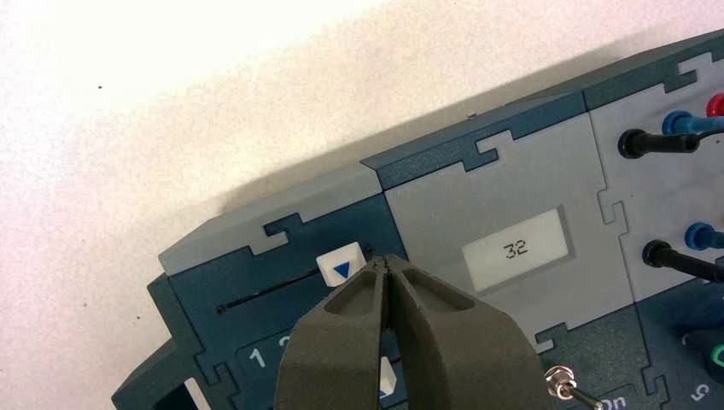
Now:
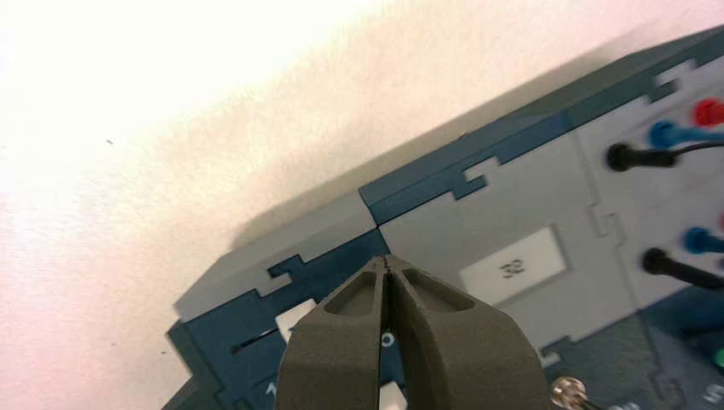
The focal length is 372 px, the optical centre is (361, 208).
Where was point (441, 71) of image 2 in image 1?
[454, 50]
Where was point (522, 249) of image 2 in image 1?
[527, 230]
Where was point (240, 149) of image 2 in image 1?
[239, 109]
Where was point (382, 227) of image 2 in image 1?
[388, 192]
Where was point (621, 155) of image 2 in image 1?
[636, 141]
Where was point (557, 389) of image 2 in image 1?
[549, 378]
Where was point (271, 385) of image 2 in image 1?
[256, 352]
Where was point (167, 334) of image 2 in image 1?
[149, 287]
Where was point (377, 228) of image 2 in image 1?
[383, 193]
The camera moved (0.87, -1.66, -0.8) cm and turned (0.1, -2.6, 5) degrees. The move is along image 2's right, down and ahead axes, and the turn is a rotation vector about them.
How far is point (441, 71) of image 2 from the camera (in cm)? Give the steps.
Match in image 1: (454, 50)
Lens distortion: small
With the camera's turn undone = (454, 50) rotated by (-0.1, 2.6, -5) degrees = (458, 41)
Parallax in y = 41 - 71 = -30 px
Pixels from centre = 41 - 208 = -167 px
Depth = (focal length × move down - pixels from centre × move ahead) / parallax = (372 × (-1.66) - (-167) × (-0.8)) / (-30) = (-617.52 - 133.6) / (-30) = -751.12 / (-30) = 25.0 cm
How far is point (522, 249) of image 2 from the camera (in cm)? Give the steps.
Match in image 1: (527, 230)
Lens distortion: small
With the camera's turn undone = (527, 230) rotated by (-0.1, 2.6, -5) degrees = (549, 216)
Parallax in y = 216 - 249 = -33 px
Pixels from centre = 216 - 208 = 8 px
Depth = (focal length × move down - pixels from centre × move ahead) / parallax = (372 × (-1.66) - 8 × (-0.8)) / (-33) = (-617.52 - (-6.4)) / (-33) = -611.12 / (-33) = 18.5 cm
